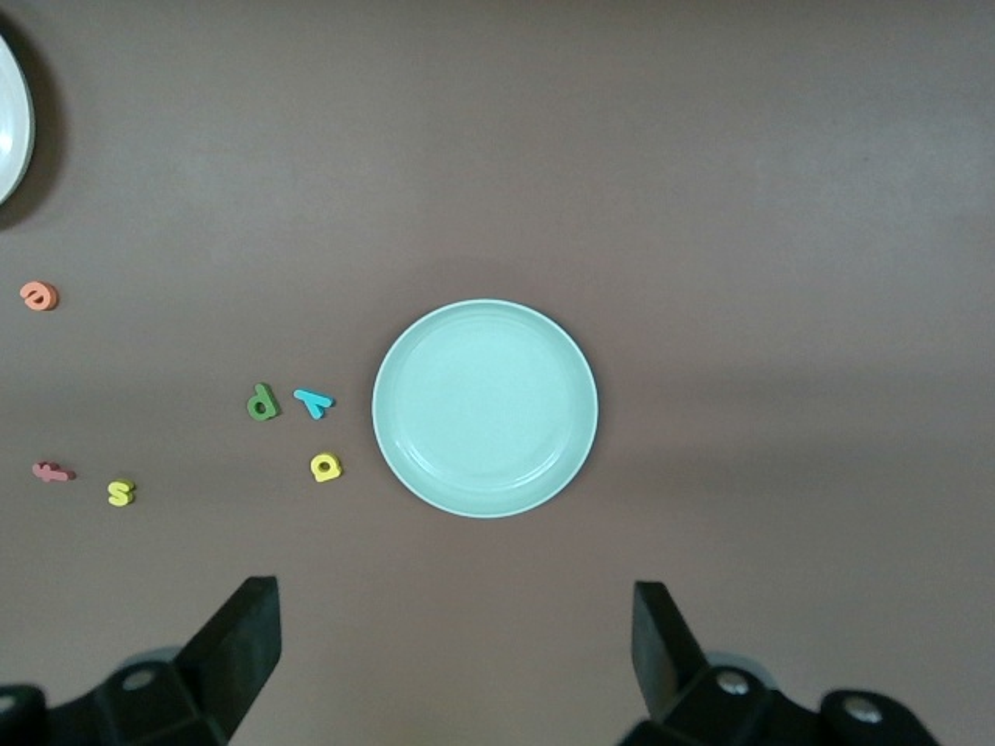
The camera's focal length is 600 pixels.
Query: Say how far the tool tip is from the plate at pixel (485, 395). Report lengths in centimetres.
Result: 38.7 cm.
